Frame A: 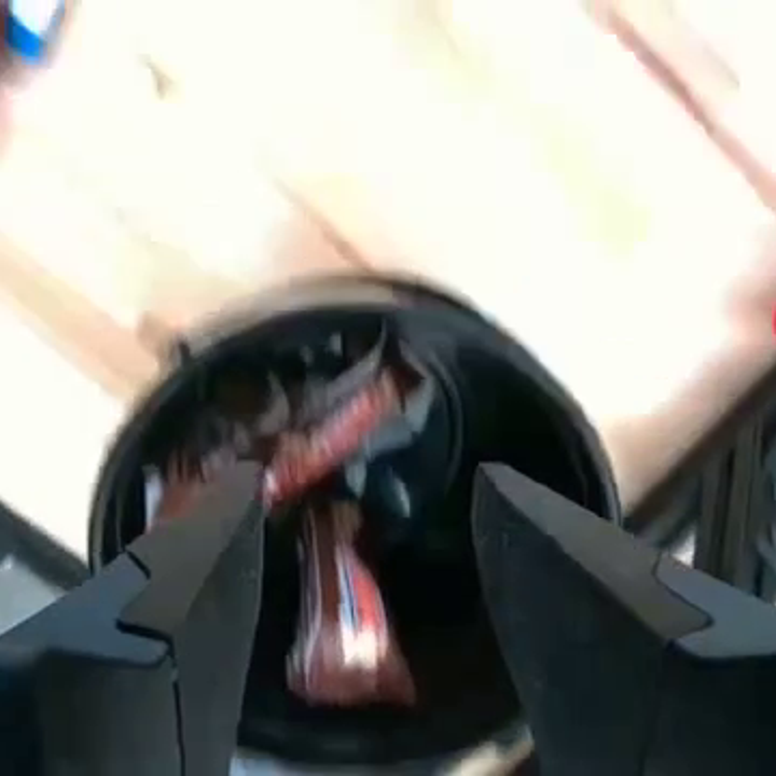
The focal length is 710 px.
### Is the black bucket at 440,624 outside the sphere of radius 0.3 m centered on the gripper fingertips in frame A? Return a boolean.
False

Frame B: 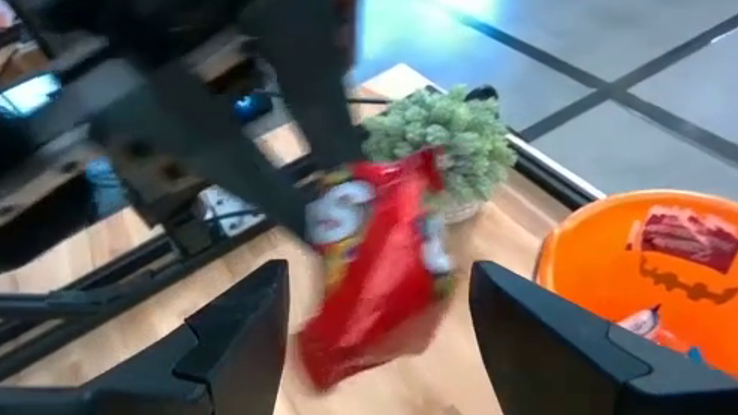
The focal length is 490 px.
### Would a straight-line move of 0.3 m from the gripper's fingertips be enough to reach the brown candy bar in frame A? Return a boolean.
True

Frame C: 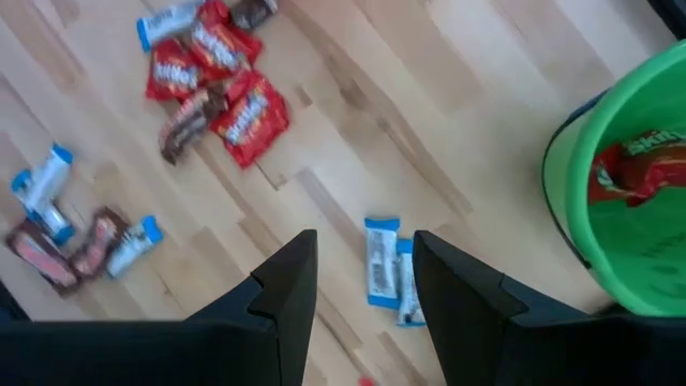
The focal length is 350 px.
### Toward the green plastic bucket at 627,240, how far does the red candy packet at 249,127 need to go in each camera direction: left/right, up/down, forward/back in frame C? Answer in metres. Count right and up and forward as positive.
(+0.333, -0.106, -0.059)

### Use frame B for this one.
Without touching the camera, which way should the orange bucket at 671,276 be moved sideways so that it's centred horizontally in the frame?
left

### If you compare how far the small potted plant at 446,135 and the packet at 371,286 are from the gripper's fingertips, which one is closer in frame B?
packet

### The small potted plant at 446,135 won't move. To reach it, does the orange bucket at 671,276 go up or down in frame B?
up

